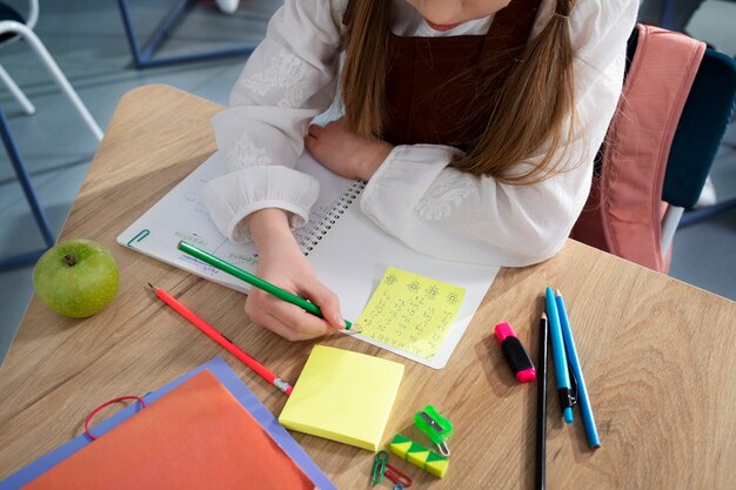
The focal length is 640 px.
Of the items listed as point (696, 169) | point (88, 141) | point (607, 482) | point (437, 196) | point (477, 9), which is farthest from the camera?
point (88, 141)

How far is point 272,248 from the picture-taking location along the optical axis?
79 cm

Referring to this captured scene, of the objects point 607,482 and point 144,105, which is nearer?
point 607,482

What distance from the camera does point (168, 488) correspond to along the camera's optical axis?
587 mm

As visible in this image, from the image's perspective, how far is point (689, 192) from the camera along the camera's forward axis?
1033mm

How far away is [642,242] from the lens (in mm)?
1049

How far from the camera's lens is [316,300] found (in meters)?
0.73

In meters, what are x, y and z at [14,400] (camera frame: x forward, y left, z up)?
(0.68, 0.37, -0.16)

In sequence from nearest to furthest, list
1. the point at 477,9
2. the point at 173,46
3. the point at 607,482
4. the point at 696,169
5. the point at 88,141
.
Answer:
the point at 607,482, the point at 477,9, the point at 696,169, the point at 88,141, the point at 173,46

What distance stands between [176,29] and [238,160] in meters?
2.06

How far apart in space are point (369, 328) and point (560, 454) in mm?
241

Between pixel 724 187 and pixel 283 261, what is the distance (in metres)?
1.69

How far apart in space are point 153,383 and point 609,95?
0.64 metres

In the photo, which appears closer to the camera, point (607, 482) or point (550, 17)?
point (607, 482)

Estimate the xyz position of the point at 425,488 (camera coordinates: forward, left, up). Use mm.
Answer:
(604, -54, -229)

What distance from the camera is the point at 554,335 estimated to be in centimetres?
71

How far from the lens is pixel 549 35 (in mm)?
769

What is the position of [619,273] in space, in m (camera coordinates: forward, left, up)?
(0.80, -0.31, -0.04)

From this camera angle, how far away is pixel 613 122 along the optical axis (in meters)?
0.97

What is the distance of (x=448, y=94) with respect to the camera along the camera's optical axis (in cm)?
92

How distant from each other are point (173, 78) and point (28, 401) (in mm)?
1986

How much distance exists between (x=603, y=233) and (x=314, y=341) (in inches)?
22.1

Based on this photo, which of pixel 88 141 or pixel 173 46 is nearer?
pixel 88 141
